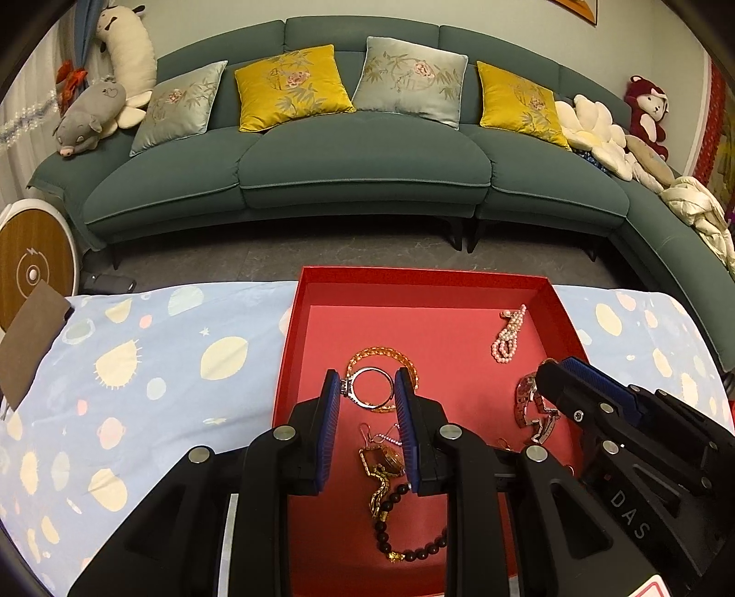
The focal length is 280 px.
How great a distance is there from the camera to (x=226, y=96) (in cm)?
81.8

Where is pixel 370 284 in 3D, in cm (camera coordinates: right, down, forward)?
(0.1, -2.1, 25.3)

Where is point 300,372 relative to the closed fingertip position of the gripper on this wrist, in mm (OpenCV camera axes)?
(-55, 16, 89)

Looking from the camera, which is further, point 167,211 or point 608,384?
point 167,211

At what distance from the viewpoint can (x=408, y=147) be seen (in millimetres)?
680

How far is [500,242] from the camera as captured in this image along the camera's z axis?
1022 millimetres

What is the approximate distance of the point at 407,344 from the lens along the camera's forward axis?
248 millimetres

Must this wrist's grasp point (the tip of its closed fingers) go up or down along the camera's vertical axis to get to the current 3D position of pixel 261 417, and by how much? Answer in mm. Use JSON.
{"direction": "down", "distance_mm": 49}

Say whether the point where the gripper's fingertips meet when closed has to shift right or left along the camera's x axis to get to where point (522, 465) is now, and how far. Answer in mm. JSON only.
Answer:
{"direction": "right", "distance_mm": 42}

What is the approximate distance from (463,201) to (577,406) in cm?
77.2

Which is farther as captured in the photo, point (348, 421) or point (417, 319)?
point (417, 319)

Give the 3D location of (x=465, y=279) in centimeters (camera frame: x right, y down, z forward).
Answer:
(8.7, -2.6, 24.9)

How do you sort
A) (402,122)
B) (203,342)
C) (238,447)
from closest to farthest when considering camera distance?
(238,447) → (203,342) → (402,122)

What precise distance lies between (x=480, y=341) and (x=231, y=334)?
0.766 ft

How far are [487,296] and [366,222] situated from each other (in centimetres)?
86.8

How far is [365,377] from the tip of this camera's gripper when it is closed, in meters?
0.096

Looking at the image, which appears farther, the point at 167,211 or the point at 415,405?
the point at 167,211

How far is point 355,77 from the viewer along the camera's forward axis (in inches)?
33.61

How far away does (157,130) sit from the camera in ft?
2.395

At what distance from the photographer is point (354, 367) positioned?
23.0 centimetres

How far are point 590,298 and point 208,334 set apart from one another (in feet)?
1.497

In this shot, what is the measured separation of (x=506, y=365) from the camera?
0.236 meters

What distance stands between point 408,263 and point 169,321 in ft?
2.537

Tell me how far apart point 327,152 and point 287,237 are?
41.6cm

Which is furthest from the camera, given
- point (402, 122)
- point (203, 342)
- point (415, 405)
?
point (402, 122)

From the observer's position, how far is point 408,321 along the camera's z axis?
0.264 metres

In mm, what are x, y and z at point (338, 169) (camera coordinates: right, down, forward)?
(-77, -353, 657)
